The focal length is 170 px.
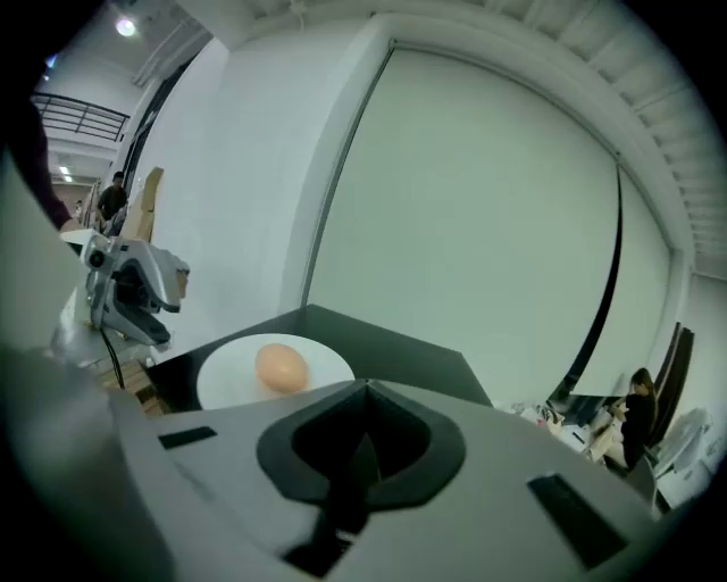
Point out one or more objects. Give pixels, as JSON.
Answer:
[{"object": "plate", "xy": [227, 377]}]

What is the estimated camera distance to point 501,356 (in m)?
0.716

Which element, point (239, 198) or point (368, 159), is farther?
point (368, 159)

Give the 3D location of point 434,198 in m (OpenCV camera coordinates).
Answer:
(0.286, -0.395, 0.640)

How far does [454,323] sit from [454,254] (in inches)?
12.14

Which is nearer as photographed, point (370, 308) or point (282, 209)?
point (282, 209)

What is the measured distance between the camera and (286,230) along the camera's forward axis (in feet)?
1.755

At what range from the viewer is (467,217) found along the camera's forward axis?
2.086 feet

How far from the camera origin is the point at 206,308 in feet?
2.127

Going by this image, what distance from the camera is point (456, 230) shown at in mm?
653

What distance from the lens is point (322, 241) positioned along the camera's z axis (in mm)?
718

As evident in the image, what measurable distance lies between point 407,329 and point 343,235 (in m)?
0.491

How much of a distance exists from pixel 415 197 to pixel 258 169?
0.642 meters

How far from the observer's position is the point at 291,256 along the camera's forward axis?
1.903ft

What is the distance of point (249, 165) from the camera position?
52.0cm

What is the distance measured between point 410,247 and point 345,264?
11.13 inches

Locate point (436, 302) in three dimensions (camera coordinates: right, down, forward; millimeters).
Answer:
(307, 45, 716)
